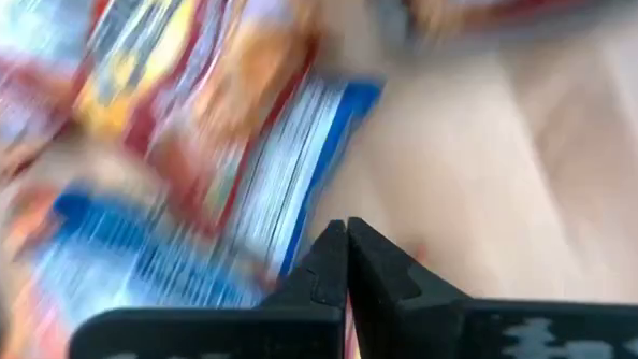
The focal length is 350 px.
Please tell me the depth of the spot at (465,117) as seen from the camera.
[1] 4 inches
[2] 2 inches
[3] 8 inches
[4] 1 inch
[3] 8 inches
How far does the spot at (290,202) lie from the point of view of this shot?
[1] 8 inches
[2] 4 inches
[1] 8 inches
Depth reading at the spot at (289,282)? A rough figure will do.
3 inches
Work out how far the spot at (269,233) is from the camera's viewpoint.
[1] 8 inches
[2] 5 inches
[1] 8 inches
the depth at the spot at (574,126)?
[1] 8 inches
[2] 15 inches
[1] 8 inches
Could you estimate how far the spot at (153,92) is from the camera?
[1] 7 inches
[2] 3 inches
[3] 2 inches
[1] 7 inches
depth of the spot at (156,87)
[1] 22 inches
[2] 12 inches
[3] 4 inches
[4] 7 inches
[4] 7 inches
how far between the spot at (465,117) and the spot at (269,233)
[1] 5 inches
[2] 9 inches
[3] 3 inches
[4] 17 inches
[1] 5 inches
